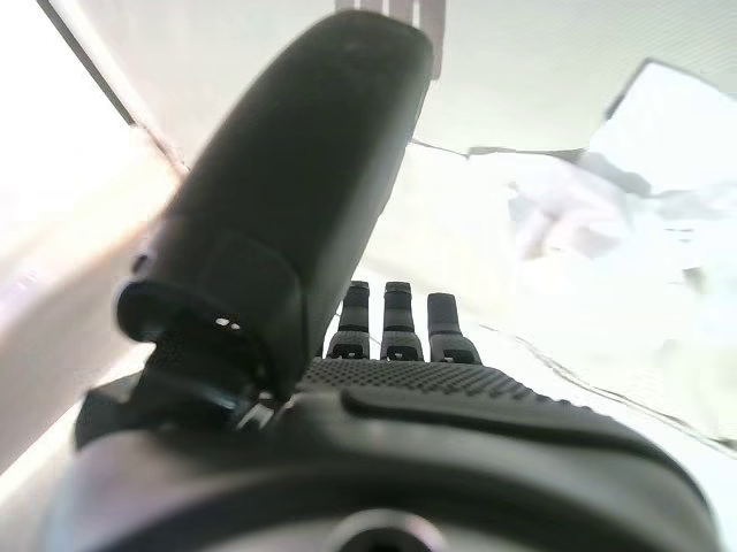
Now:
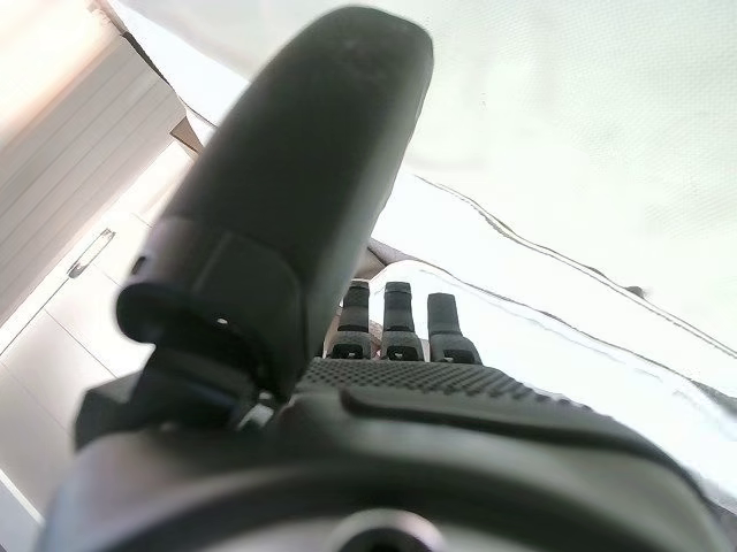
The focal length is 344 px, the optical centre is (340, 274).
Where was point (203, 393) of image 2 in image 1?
on the gripper
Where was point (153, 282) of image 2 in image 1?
on the gripper
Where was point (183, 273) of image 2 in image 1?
on the gripper
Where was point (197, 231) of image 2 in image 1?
on the gripper
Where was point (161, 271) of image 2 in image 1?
on the gripper
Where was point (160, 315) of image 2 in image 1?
on the gripper
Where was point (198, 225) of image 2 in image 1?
on the gripper
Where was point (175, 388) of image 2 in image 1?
on the gripper
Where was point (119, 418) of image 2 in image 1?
on the gripper
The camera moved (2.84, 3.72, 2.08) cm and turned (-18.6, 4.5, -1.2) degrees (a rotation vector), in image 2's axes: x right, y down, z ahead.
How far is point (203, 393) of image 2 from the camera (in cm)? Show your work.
In image 1: it moves with the camera, so can't triangulate
Estimated depth ≈ 4.7 cm
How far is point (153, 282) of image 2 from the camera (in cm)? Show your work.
In image 1: it moves with the camera, so can't triangulate
Estimated depth ≈ 4.6 cm
